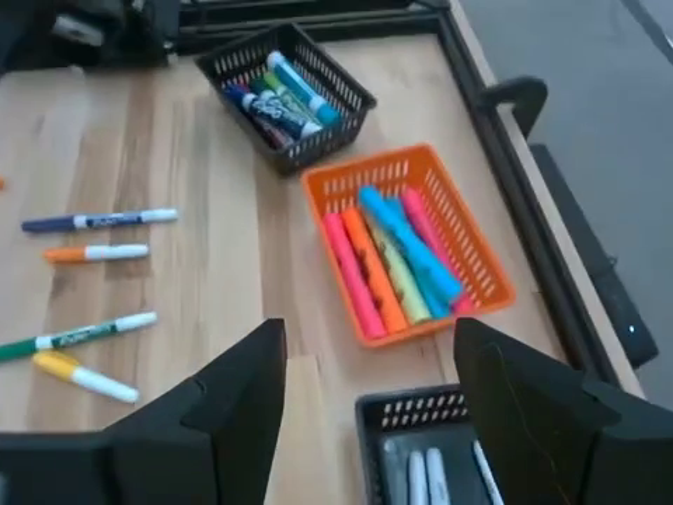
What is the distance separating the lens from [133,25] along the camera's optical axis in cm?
48.8

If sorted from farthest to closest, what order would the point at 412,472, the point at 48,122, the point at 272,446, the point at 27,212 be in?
1. the point at 48,122
2. the point at 27,212
3. the point at 412,472
4. the point at 272,446

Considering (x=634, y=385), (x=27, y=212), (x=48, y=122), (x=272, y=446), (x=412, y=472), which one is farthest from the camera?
(x=48, y=122)

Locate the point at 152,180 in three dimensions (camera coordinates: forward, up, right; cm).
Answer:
(43.0, 6.9, -17.6)

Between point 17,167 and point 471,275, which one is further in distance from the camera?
point 17,167

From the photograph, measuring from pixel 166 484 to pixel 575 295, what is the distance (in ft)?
1.214

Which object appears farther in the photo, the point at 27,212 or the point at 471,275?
the point at 27,212

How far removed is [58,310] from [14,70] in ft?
1.069

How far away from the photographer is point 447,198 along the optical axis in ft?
1.185

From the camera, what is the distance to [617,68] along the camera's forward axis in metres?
1.818

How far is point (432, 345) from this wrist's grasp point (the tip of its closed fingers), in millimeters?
255

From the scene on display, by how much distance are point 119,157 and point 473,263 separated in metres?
0.347

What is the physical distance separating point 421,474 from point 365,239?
0.584 ft

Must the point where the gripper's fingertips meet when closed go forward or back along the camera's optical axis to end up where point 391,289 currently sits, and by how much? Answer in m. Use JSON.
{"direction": "forward", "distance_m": 0.246}

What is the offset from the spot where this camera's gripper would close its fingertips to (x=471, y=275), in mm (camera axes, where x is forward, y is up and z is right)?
(237, 1, 94)

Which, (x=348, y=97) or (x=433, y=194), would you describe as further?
(x=348, y=97)

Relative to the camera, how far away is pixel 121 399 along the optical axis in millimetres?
322

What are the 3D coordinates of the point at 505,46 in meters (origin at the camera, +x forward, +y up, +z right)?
(1.876, 0.845, 0.694)

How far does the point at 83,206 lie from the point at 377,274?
0.278 metres

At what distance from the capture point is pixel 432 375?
0.338 metres

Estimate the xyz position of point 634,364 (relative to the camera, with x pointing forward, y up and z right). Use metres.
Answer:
(0.708, -0.173, 0.462)

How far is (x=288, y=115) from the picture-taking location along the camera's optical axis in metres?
0.429

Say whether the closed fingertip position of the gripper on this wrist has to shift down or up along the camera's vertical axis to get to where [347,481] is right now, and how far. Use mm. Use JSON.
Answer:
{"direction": "down", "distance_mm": 134}

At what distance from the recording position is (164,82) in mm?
500

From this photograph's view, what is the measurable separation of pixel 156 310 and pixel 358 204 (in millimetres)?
189

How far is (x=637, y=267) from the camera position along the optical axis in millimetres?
1359

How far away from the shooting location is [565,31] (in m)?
1.930
